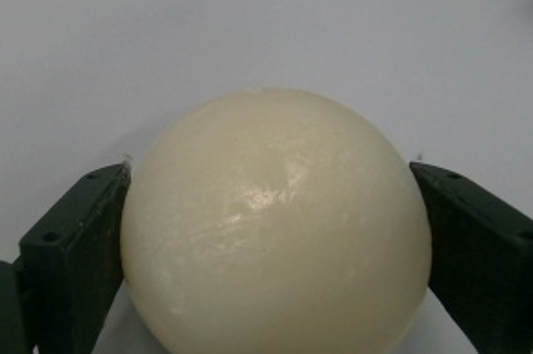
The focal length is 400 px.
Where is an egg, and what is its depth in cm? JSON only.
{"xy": [277, 231], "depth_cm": 7.0}
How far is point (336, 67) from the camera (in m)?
0.14
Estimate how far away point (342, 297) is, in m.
0.07
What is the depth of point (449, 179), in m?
0.09
